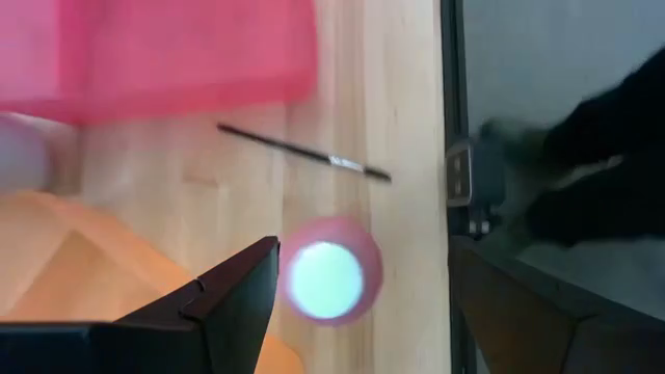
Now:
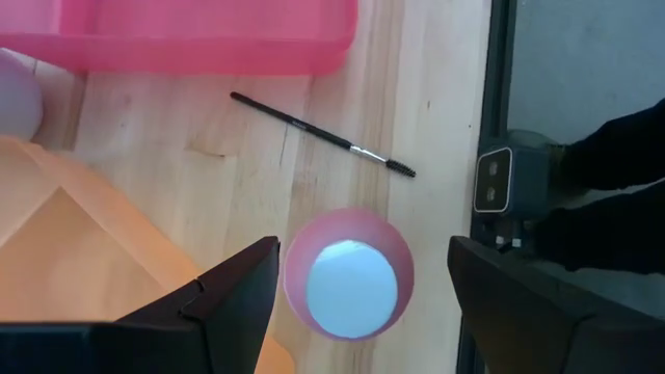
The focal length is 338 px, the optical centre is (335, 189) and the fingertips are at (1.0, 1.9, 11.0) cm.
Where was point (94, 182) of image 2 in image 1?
[103, 220]
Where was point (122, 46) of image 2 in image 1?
[116, 99]
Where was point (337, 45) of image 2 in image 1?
[306, 72]
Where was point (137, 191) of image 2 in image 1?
[143, 224]
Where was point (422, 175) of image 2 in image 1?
[397, 177]
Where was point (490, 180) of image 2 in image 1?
[456, 176]
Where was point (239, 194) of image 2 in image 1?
[235, 215]
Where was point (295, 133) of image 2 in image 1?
[279, 153]
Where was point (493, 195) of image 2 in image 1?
[459, 189]
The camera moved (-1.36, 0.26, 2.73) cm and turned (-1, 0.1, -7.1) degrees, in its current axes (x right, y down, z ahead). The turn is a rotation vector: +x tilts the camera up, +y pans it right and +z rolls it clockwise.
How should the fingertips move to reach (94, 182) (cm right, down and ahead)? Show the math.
Match in image 1: (103, 220)
Lens distortion: small
With the camera's turn undone = (103, 220) rotated by (1, -0.1, 7.1) degrees = (101, 185)
Parallax in x = 101 - 94 = 7 px, too small to triangulate
Estimated depth: about 26.5 cm
Right of the camera: about -19.2 cm
Down from the camera: about -0.6 cm
From the fingertips = (right, down, depth) - fingertips = (-19.2, -0.6, 26.5) - (1.0, 1.9, 11.0) = (-20.2, -2.5, 15.5) cm
Would the fingertips close on that exact spot? no
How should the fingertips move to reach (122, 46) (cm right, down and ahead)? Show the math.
Match in image 1: (116, 99)
Lens distortion: small
With the camera's turn undone = (116, 99) rotated by (1, -0.1, 7.1) degrees = (127, 66)
Parallax in y = 66 - 46 = 20 px
Pixels from centre = 66 - 189 = -123 px
Depth = (focal length * move down - pixels from centre * move ahead) / parallax = (338 * 0.26 - (-123) * 2.73) / 20 = (87.88 - (-335.79)) / 20 = 423.67 / 20 = 21.2 cm
Right of the camera: about -13.6 cm
Down from the camera: about -9.2 cm
From the fingertips = (right, down, depth) - fingertips = (-13.6, -9.2, 21.2) - (1.0, 1.9, 11.0) = (-14.6, -11.1, 10.2) cm
Would the fingertips close on that exact spot? no
